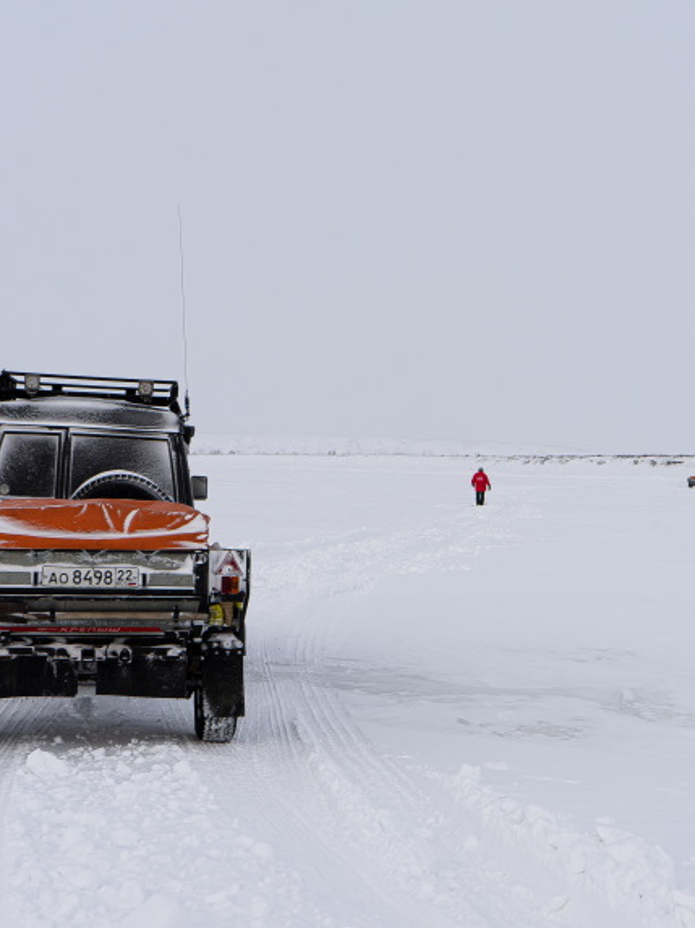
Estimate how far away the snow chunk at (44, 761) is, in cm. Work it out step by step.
Endpoints: (27, 756), (68, 775)
Actual size ≈ 26.9 cm
Apparent size = sqrt((68 - 27)^2 + (775 - 756)^2) = 45 px
Focal length ≈ 1130 px
Depth = focal length * actual size / apparent size = 1130 * 26.9 / 45 = 675.5 cm
